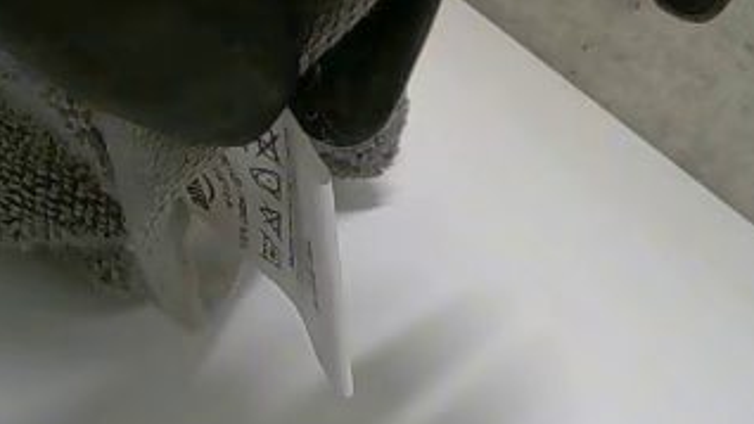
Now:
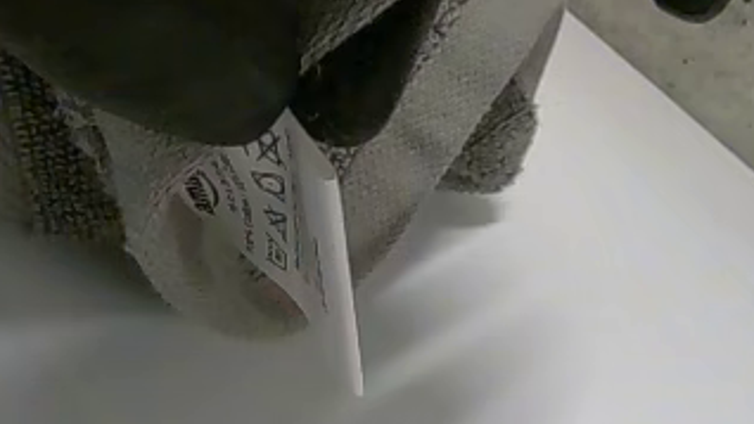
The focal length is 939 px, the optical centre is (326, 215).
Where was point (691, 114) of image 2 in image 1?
[594, 99]
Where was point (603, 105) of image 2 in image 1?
[504, 93]
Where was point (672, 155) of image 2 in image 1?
[574, 137]
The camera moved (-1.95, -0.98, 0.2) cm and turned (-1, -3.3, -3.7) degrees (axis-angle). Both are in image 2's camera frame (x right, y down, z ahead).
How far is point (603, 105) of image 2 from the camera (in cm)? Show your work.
Same point in image 1: (504, 93)
Lens distortion: small
With the camera's turn undone = (504, 93) rotated by (1, 3.3, 3.7) degrees = (569, 88)
Shift in x = 569 − 603 = -34 px
Pixels from centre = 569 − 326 = 243 px
Depth = (focal length × move right − pixels from centre × move ahead) / shift = (939 × (-1.95) − 243 × 0.2) / (-34) = (-1831.05 − 48.6) / (-34) = -1879.65 / (-34) = 55.3 cm
